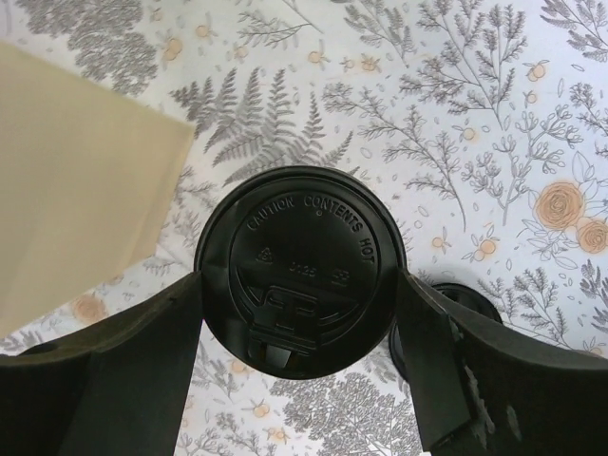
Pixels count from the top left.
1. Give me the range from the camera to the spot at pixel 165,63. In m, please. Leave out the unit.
0.29
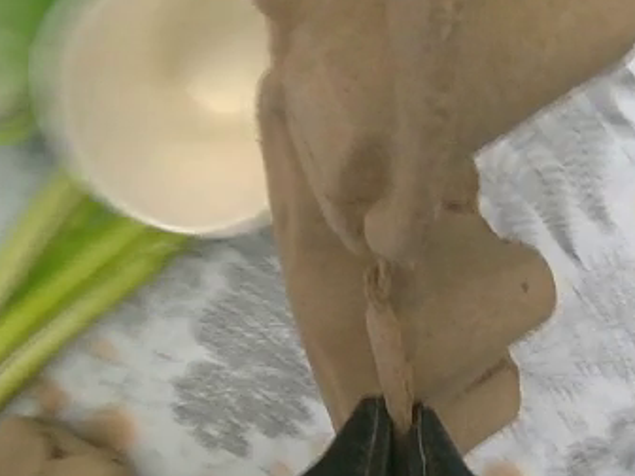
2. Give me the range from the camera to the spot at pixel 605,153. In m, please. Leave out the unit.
0.34
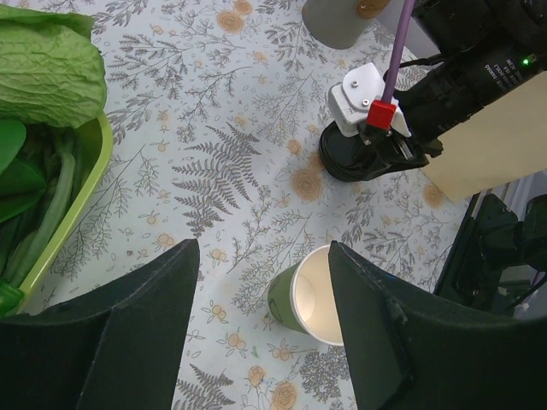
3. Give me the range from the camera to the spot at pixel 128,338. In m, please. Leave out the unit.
0.08
